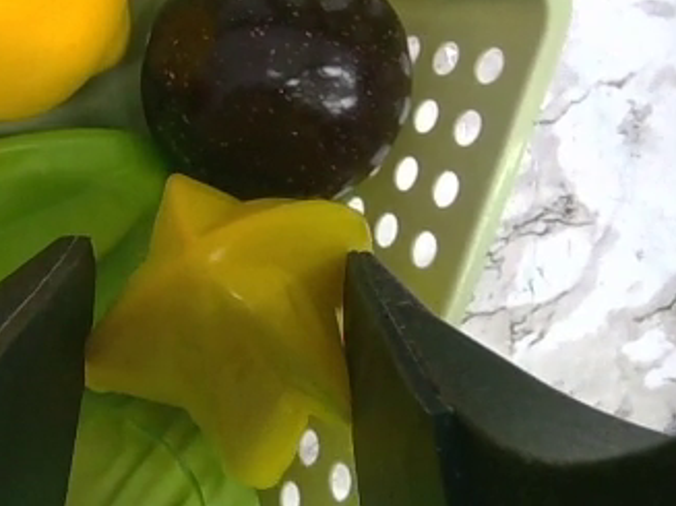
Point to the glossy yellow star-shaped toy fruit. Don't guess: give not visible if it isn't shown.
<238, 335>
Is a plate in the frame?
no
